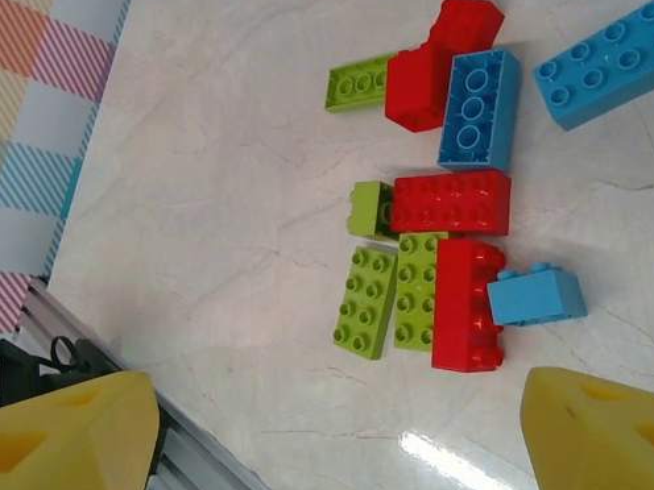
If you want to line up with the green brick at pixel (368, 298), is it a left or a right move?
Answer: Right
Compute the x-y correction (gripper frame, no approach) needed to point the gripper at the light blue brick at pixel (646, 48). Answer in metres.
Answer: Right by 0.139 m, up by 0.033 m
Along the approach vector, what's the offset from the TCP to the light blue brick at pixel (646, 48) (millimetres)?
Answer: ~167 mm
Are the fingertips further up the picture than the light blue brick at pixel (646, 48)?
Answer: No
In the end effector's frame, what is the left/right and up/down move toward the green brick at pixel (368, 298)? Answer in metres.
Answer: Right by 0.022 m, down by 0.118 m
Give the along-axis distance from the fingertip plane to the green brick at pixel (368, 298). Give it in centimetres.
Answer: ~18.7 cm
